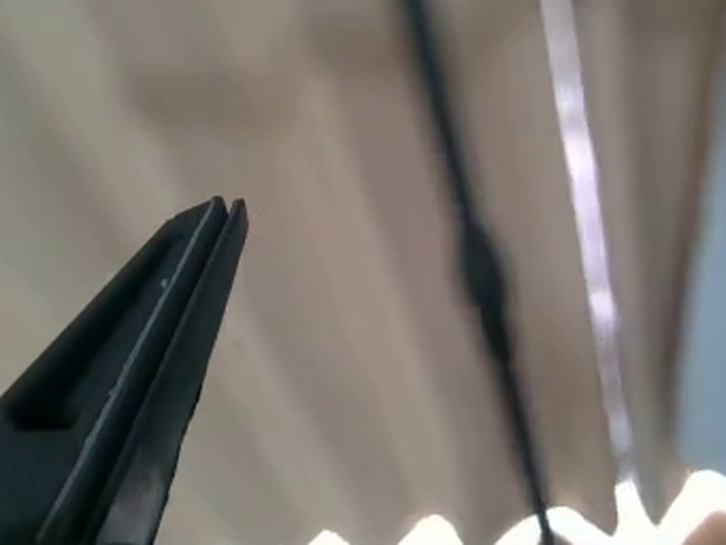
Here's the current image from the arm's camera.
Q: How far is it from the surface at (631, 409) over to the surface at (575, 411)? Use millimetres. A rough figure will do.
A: 77
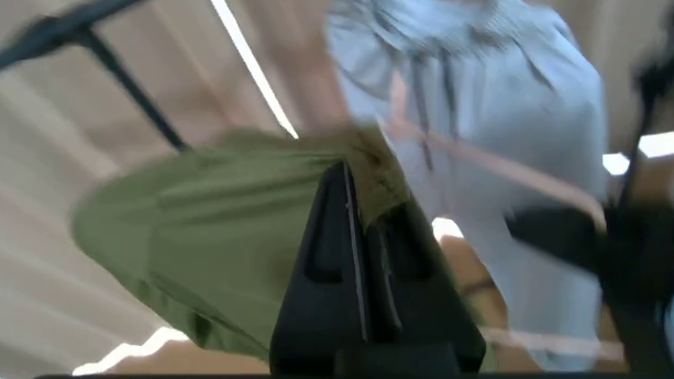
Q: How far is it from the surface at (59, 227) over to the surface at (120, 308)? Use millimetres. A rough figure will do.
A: 450
